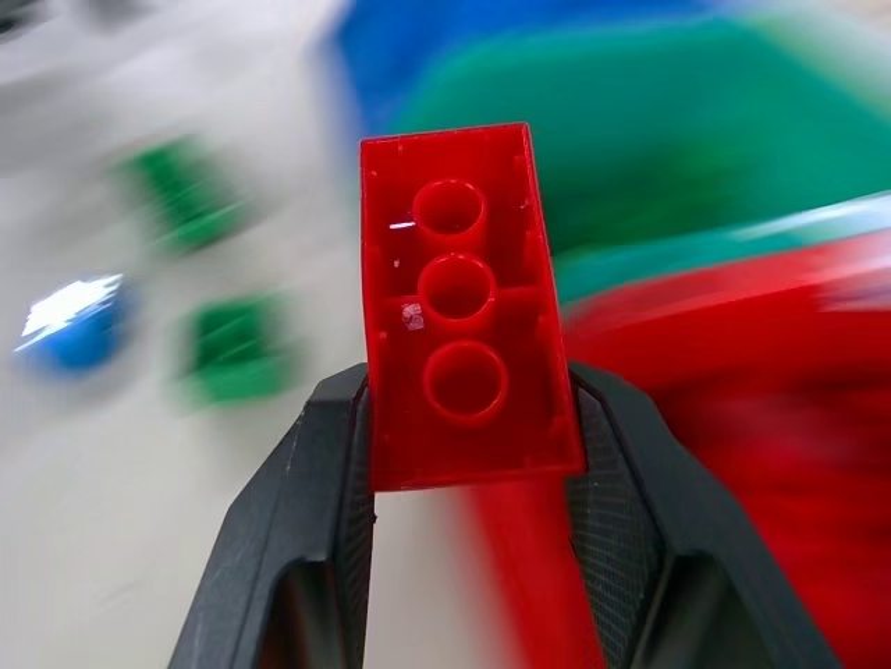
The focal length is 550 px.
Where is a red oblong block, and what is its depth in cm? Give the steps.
Location: (468, 379)
Edge pixels: (365, 315), (554, 298)
Apparent size = √((554 - 365)² + (315 - 298)²) = 190 px
Actual size ≈ 3.0 cm
Distance = focal length · actual size / apparent size = 550 · 3.0 / 190 = 8.7 cm
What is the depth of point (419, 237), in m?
0.094
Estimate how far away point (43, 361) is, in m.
0.212
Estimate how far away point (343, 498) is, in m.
0.063
